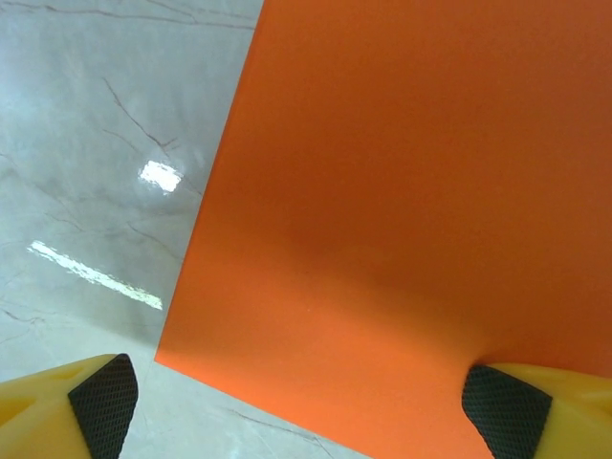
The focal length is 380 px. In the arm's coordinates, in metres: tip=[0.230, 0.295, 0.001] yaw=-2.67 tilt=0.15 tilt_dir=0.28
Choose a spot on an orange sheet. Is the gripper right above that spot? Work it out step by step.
Orange sheet: at (404, 224)
Spot straight below the gripper: (307, 372)
Gap right in the image ≈ 0.019 m
Gap up in the image ≈ 0.044 m
Image right, in the arm's axes = (cos(yaw), sin(yaw)) = (cos(-2.67), sin(-2.67)) = (-0.891, -0.454)
Image up, in the arm's axes = (-sin(yaw), cos(yaw)) = (0.454, -0.891)
Move = gap right × image right + gap up × image up = 0.019 × (-0.891, -0.454) + 0.044 × (0.454, -0.891) = (0.003, -0.048) m
New position = tip + move = (0.230, 0.295) + (0.003, -0.048) = (0.233, 0.247) m
Distance to move = √(0.003² + (-0.048)²) = 0.048 m
Lined up (within 0.02 m)? 0.048 ≥ 0.02, so no
